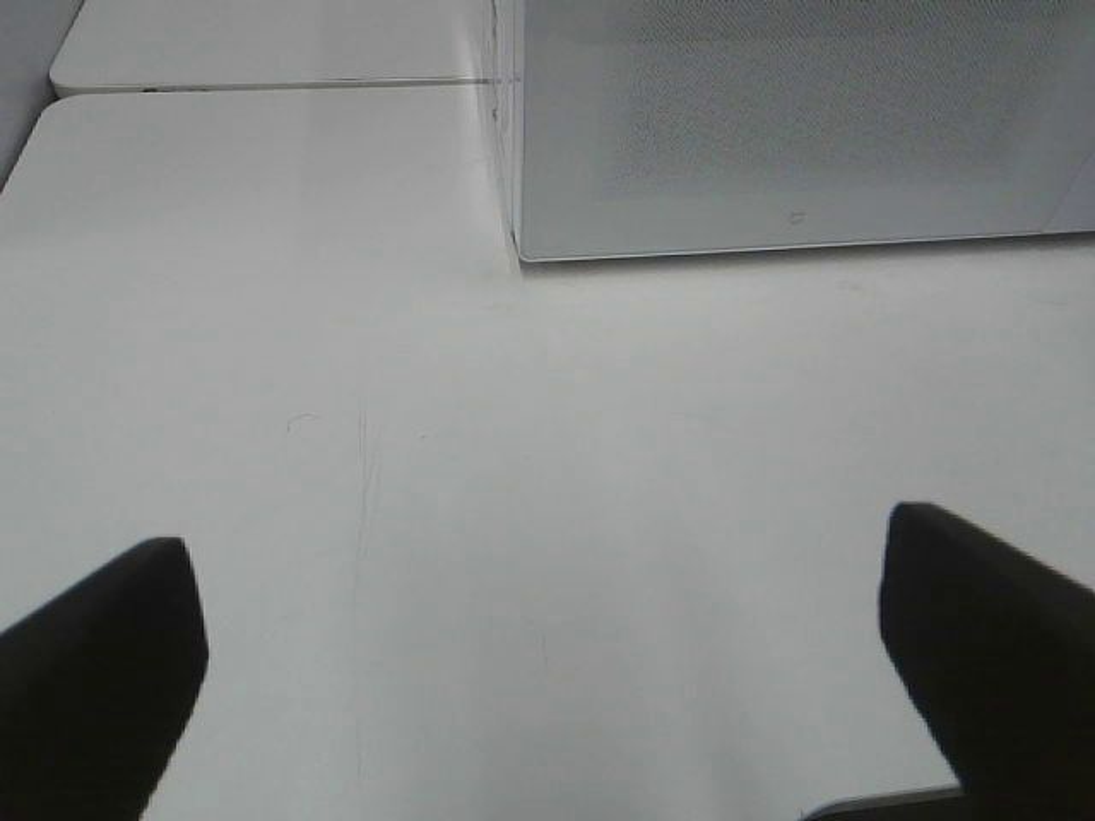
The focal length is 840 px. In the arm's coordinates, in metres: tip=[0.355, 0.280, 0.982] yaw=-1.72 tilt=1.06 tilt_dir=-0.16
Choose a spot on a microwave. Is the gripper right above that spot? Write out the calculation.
Microwave: pixel (804, 118)
Where the gripper would land: below the picture
Error right in the picture ≈ 0.152 m
Error up in the picture ≈ 0.356 m
Picture right, in the arm's axes = (cos(yaw), sin(yaw)) = (cos(-1.72), sin(-1.72)) = (-0.149, -0.989)
Picture up, in the arm's axes = (-sin(yaw), cos(yaw)) = (0.989, -0.149)
Move = error right × picture right + error up × picture up = 0.152 × (-0.149, -0.989) + 0.356 × (0.989, -0.149) = (0.329, -0.203) m
Goal = tip + move = (0.355, 0.280) + (0.329, -0.203) = (0.684, 0.077) m
Distance to move = √(0.329² + (-0.203)²) = 0.387 m
Lined up (within 0.02 m)? 0.387 ≥ 0.02, so no
